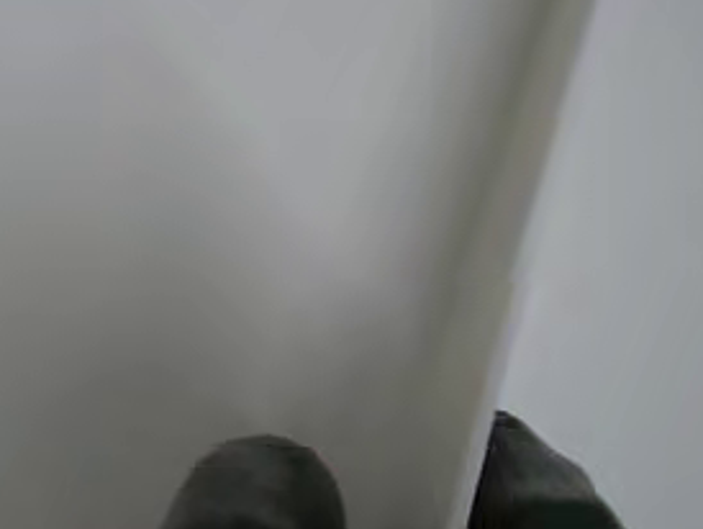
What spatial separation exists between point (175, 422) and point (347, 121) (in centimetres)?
4.9

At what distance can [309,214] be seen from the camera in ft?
0.436

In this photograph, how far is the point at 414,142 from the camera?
0.459 feet

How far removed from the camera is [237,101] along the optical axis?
142 mm

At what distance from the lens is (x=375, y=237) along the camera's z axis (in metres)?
0.131

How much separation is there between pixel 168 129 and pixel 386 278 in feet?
0.121

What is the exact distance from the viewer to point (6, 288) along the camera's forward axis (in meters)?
0.126

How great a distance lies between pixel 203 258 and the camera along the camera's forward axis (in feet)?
0.422

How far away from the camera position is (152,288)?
0.126 m

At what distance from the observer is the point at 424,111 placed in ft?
0.468

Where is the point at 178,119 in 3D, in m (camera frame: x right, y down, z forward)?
(-0.023, -0.019, 0.140)

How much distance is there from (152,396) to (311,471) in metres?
0.043

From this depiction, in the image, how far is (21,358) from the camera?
120 millimetres

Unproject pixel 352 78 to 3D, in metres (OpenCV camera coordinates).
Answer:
(0.000, -0.025, 0.145)

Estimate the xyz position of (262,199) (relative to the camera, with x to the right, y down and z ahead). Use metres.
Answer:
(-0.011, -0.008, 0.134)
